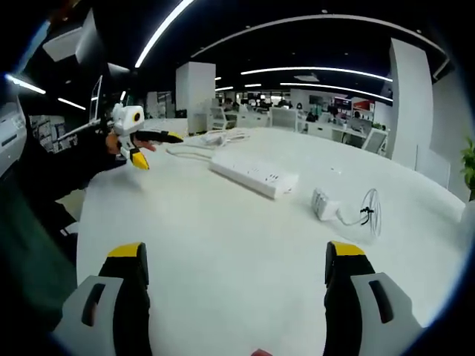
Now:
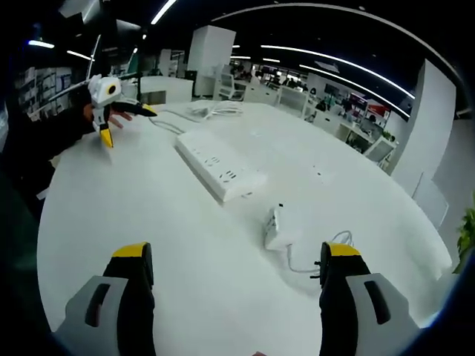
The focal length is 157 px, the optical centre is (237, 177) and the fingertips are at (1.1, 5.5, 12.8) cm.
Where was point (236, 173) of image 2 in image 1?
[277, 174]
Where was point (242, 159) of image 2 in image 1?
[274, 166]
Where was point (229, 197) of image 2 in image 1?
[278, 194]
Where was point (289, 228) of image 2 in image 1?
[333, 197]
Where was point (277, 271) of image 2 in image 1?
[334, 232]
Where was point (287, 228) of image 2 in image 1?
[332, 197]
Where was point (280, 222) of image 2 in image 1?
[325, 195]
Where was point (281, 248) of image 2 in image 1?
[332, 216]
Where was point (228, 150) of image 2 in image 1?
[260, 163]
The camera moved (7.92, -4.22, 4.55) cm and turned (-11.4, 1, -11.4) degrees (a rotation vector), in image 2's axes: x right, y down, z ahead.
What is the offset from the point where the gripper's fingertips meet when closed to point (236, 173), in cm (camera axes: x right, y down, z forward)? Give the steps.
In image 1: (277, 174)
Lens distortion: small
Without the rotation = (277, 174) rotated by (11.4, -1, 11.4) degrees = (278, 150)
Disparity in x = 278 − 236 = 42 px
Pixels from centre = 278 − 237 = 41 px
Depth = (focal length × move right − pixels from centre × move ahead) ÷ disparity = (157 × 7.92 − 41 × 4.55) ÷ 42 = (1243.44 − 186.55) ÷ 42 = 1056.89 ÷ 42 = 25.2 cm
Right of the camera = (x − centre x) × depth ÷ focal length = (236 − 237) × 25.2 ÷ 157 = -0.2 cm
Down from the camera = (y − centre y) × depth ÷ focal length = (173 − 177) × 25.2 ÷ 157 = -0.6 cm
From the fingertips = (right, down, depth) − fingertips = (-0.2, -0.6, 25.2) − (1.1, 5.5, 12.8) = (-1.3, -6.1, 12.4) cm
Between the fingers? no
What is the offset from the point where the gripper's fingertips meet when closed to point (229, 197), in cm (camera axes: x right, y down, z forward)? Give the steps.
In image 1: (278, 194)
Lens distortion: small
Without the rotation = (278, 194) rotated by (11.4, -1, 11.4) degrees = (274, 170)
Disparity in x = 274 − 229 = 45 px
Pixels from centre = 274 − 237 = 37 px
Depth = (focal length × move right − pixels from centre × move ahead) ÷ disparity = (157 × 7.92 − 37 × 4.55) ÷ 45 = (1243.44 − 168.35) ÷ 45 = 1075.09 ÷ 45 = 23.9 cm
Right of the camera = (x − centre x) × depth ÷ focal length = (229 − 237) × 23.9 ÷ 157 = -1.2 cm
Down from the camera = (y − centre y) × depth ÷ focal length = (197 − 177) × 23.9 ÷ 157 = 3.0 cm
From the fingertips = (right, down, depth) − fingertips = (-1.2, 3.0, 23.9) − (1.1, 5.5, 12.8) = (-2.3, -2.5, 11.1) cm
Between the fingers? no
